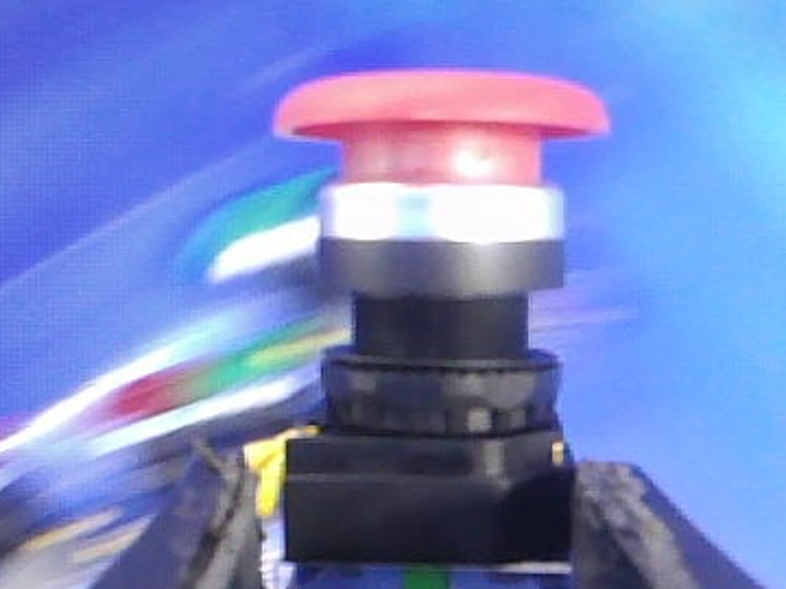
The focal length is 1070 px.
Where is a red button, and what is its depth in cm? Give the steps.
Pixel: (413, 127)
Edge pixels: (276, 124), (605, 129)
Size in pixels = √((605 − 276)² + (129 − 124)²) = 329 px
True size ≈ 3.6 cm
Depth = focal length × true size / size in pixels = 1070 × 3.6 / 329 = 11.7 cm
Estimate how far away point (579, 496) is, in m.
0.106
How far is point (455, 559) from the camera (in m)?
0.108
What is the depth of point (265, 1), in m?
0.316
